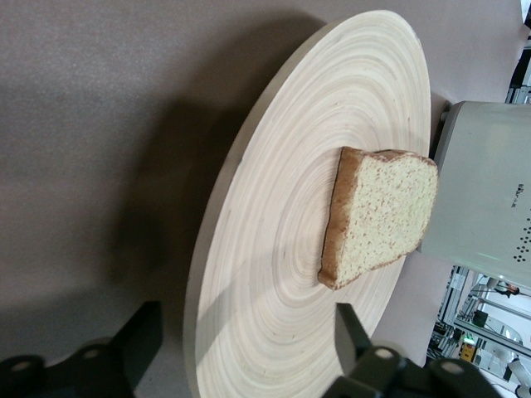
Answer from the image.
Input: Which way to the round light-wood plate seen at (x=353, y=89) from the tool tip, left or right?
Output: right
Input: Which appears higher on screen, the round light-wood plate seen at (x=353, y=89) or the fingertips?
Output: the round light-wood plate seen at (x=353, y=89)
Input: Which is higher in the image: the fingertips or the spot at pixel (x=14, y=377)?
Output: the fingertips
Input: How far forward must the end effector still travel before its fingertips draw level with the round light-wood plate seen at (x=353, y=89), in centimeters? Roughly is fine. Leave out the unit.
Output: 6
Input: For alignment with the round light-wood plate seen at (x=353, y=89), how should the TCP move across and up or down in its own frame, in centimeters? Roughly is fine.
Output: 7 to the right, then 13 up
